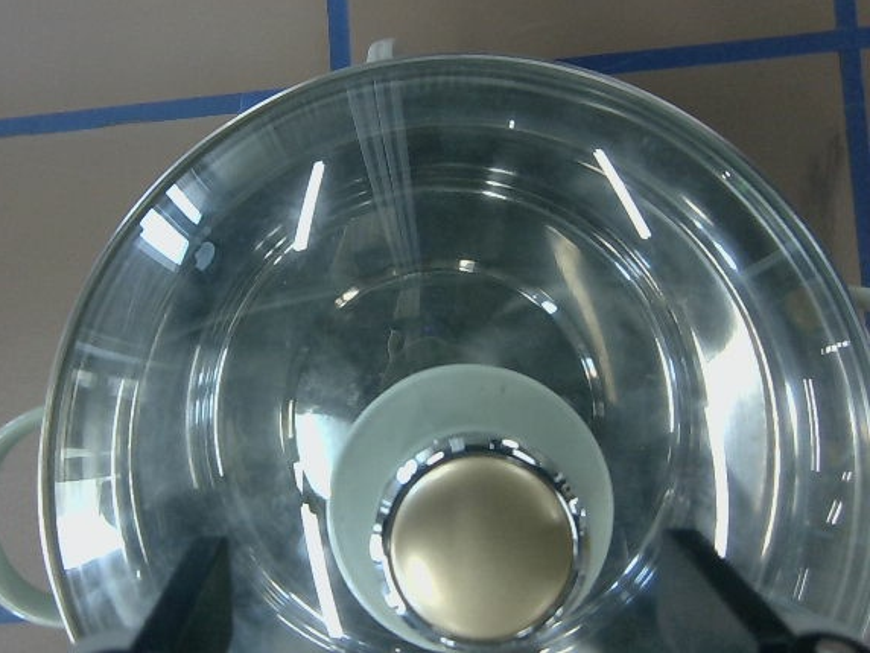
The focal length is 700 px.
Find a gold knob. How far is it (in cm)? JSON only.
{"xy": [482, 539], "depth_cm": 14.0}
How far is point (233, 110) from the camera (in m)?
0.341
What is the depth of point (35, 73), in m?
0.345
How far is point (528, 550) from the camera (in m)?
0.139
